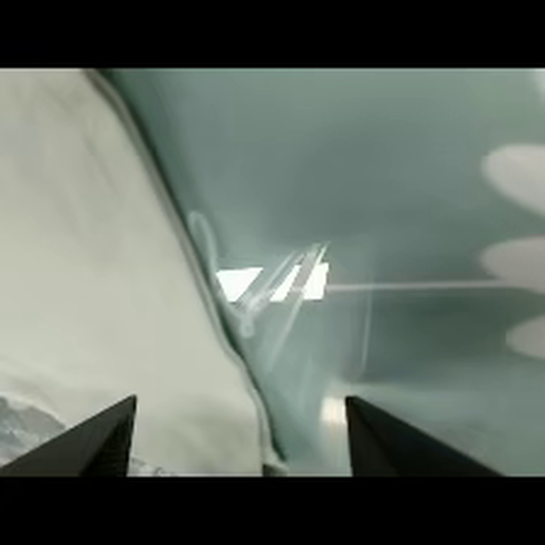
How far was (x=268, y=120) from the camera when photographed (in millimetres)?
136

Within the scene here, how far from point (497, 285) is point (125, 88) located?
0.359ft

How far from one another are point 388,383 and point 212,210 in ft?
0.258

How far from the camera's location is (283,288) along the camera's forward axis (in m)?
0.174

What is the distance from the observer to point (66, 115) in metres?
0.168

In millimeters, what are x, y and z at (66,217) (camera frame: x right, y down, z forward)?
(-62, -31, 205)

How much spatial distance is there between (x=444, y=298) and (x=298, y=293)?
4.4 centimetres

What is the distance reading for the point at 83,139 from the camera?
6.78 inches

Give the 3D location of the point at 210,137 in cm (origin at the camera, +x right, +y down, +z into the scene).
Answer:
(-0.7, -4.4, 14.8)

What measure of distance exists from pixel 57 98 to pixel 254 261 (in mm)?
76

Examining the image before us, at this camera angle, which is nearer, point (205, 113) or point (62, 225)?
point (205, 113)

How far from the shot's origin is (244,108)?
0.450 feet

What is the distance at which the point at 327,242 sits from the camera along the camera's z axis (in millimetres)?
153

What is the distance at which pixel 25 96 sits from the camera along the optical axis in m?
0.171

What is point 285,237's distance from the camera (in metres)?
0.159

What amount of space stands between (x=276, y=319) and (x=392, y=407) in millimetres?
49

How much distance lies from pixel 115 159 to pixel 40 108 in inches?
1.10

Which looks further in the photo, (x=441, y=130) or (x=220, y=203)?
(x=220, y=203)

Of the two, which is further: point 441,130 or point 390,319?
point 390,319

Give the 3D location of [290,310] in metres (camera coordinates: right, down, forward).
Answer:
(0.017, 0.002, 0.179)

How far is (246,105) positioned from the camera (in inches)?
5.37
